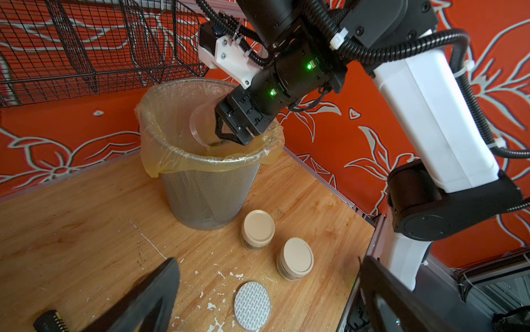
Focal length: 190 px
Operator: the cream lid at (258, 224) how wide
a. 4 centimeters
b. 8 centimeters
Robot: b.
